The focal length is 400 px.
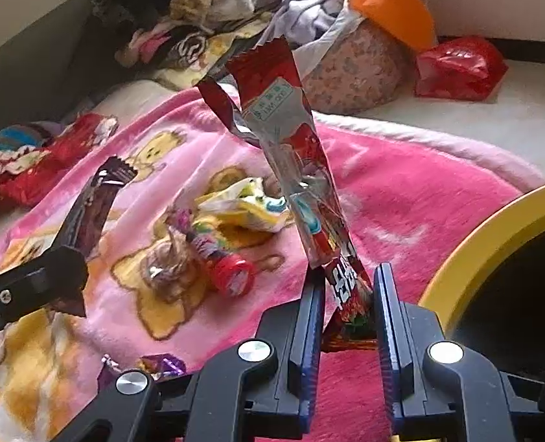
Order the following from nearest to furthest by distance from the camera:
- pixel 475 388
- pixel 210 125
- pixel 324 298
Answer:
pixel 475 388 < pixel 324 298 < pixel 210 125

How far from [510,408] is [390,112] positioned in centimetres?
149.7

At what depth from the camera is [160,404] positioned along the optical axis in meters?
0.076

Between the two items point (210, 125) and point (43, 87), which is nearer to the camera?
point (210, 125)

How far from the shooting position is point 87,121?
132.8cm

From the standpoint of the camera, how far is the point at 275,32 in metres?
1.452

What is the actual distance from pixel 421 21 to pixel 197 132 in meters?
1.146

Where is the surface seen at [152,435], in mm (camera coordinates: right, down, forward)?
(-27, 44, 72)

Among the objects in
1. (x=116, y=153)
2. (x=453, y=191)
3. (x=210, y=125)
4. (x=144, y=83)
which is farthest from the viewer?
(x=144, y=83)

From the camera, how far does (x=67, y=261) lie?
0.155 m

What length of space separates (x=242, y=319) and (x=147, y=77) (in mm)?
1684

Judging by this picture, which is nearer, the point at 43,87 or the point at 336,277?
the point at 336,277

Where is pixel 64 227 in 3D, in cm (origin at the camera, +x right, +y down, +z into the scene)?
(-9.6, 0.5, 16.6)

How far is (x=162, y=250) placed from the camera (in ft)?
1.393

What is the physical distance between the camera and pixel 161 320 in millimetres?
349

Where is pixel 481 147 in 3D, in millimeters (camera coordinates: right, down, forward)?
(190, -66, 325)

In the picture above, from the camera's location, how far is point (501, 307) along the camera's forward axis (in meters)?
0.210

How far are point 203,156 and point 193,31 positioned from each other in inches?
54.47

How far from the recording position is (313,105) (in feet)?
4.959

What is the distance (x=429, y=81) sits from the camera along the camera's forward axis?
1.361m

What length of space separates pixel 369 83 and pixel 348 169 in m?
1.198

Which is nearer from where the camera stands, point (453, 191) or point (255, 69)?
point (255, 69)
